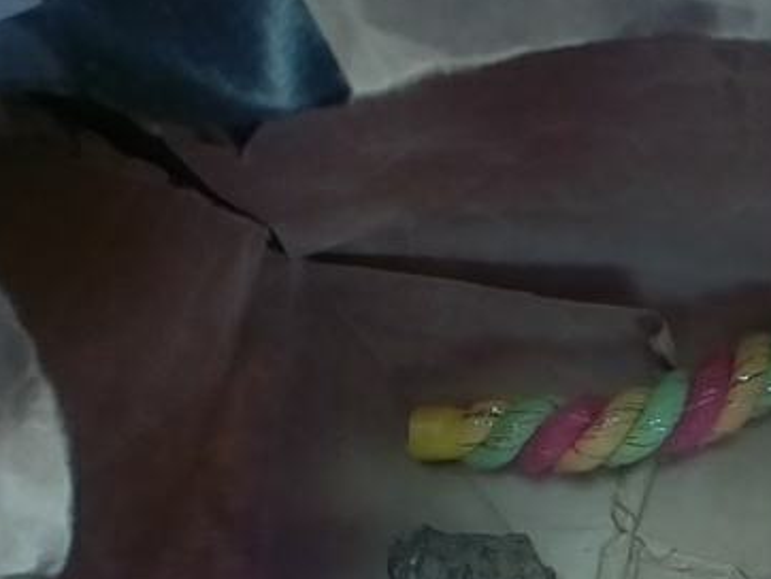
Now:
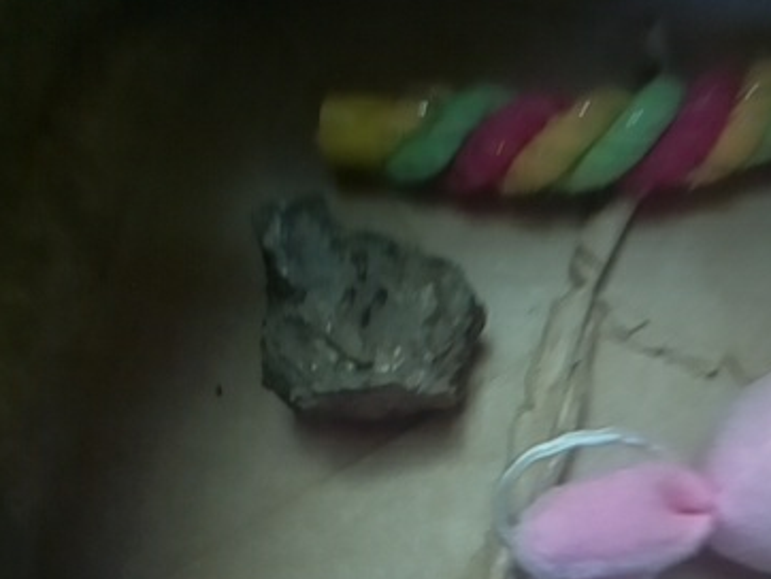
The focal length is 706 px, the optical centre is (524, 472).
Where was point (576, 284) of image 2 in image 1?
[618, 530]
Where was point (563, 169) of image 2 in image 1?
[599, 458]
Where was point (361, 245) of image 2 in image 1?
[464, 559]
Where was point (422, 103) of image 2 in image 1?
[489, 416]
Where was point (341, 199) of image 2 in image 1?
[423, 471]
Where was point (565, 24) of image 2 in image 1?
[582, 302]
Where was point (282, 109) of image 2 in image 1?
[360, 397]
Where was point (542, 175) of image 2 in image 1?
[583, 463]
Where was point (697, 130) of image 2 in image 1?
[701, 417]
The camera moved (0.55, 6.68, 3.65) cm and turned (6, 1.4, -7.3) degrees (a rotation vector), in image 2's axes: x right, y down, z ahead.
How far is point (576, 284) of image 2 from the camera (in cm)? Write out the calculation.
Same point in image 1: (618, 530)
Lens distortion: small
Without the rotation = (618, 530) rotated by (-6, -1.4, 7.3) degrees = (589, 615)
Parallax in y = 615 - 284 = 331 px
Pixels from centre = 615 - 472 = 143 px
Depth = (focal length * move down - pixels from centre * move ahead) / parallax = (706 * 6.68 - 143 * 3.65) / 331 = (4716.08 - 521.95) / 331 = 4194.13 / 331 = 12.7 cm
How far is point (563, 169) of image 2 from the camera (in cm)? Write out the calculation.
Same point in image 1: (599, 458)
Lens distortion: small
Without the rotation = (599, 458) rotated by (-6, -1.4, 7.3) degrees = (578, 540)
Parallax in y = 540 - 169 = 371 px
Pixels from centre = 540 - 472 = 68 px
Depth = (focal length * move down - pixels from centre * move ahead) / parallax = (706 * 6.68 - 68 * 3.65) / 371 = (4716.08 - 248.2) / 371 = 4467.88 / 371 = 12.0 cm
